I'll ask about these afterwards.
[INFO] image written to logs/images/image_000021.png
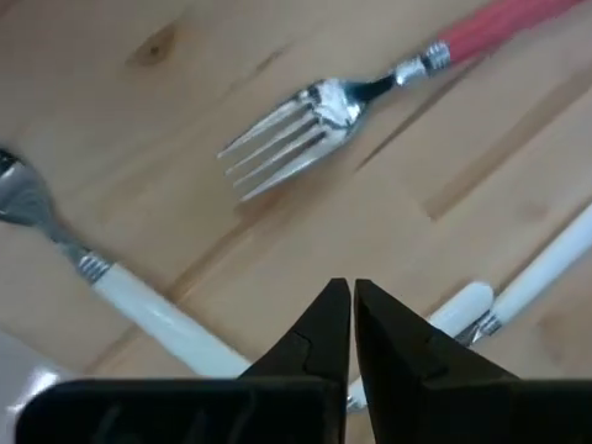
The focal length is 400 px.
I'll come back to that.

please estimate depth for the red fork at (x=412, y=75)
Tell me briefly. The red fork at (x=412, y=75) sits about 15.8 cm away.
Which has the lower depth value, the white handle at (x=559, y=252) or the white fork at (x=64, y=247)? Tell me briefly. It's the white fork.
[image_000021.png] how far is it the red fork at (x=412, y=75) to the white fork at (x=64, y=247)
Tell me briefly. It comes to 15.0 cm.
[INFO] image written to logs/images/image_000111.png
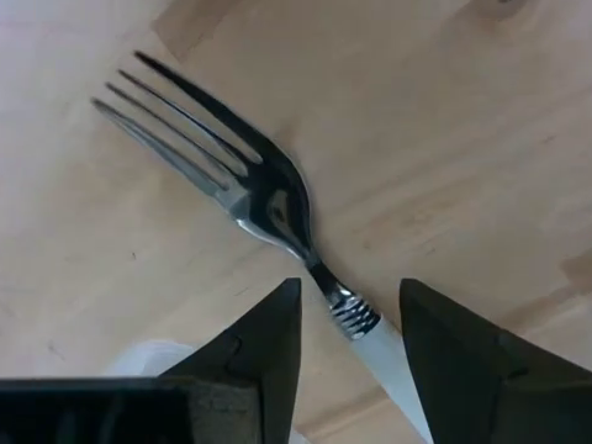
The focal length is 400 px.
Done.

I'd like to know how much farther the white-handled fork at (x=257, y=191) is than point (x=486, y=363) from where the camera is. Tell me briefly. About 4.4 cm further away.
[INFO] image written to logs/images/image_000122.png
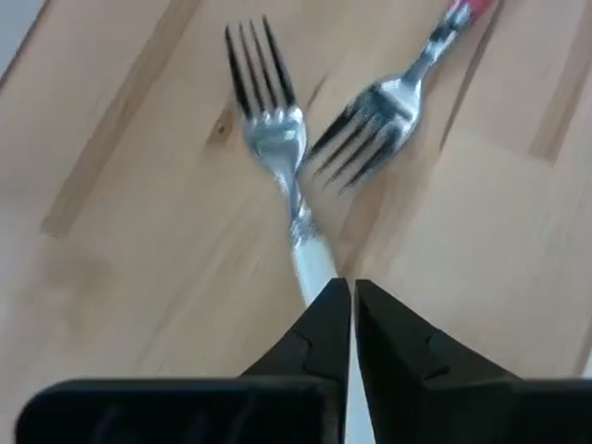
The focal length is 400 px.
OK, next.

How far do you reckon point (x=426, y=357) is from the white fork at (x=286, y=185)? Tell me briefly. Looks like 10.5 cm.
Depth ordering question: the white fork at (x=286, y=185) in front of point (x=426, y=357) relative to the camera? Nope.
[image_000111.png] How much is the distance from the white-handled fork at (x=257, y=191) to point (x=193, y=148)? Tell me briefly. Around 2.0 cm.
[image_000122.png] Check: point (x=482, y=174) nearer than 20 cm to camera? Yep.
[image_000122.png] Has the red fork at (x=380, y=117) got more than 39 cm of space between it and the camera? Nope.
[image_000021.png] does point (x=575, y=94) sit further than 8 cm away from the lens Yep.
